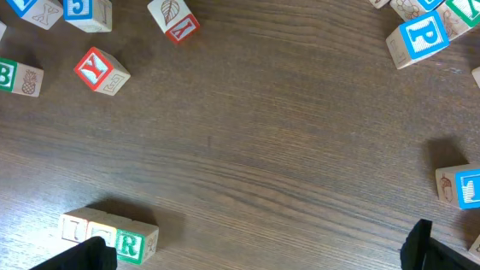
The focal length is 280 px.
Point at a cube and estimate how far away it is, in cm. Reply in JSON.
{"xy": [419, 38], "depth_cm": 21.9}
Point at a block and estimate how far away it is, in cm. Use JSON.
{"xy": [100, 71], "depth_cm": 25.5}
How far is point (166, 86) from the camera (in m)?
0.279
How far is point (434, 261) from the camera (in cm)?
7.9
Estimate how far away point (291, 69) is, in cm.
26.2
